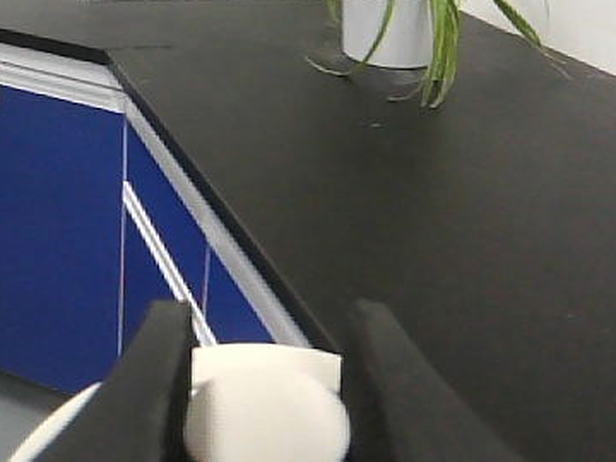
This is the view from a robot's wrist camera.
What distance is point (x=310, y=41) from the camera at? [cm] roughly 132.7 centimeters
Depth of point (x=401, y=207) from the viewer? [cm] roughly 83.5 centimeters
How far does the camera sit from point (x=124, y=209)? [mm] roughly 1333 millimeters
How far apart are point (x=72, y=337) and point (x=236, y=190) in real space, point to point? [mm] roughly 794 millimeters
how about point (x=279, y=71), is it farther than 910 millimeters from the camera yes
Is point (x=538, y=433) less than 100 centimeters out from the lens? yes
